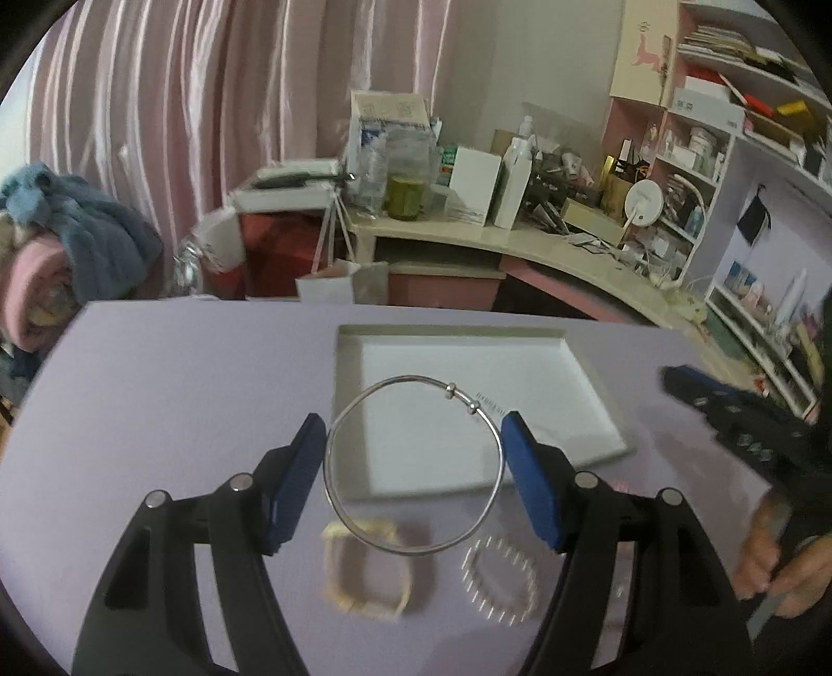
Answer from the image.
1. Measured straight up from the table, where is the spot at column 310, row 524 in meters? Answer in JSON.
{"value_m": 0.000}
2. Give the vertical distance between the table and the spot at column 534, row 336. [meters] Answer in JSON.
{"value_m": 0.018}
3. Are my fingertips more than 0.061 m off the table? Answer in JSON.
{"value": true}
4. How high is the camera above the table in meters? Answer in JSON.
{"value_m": 0.248}
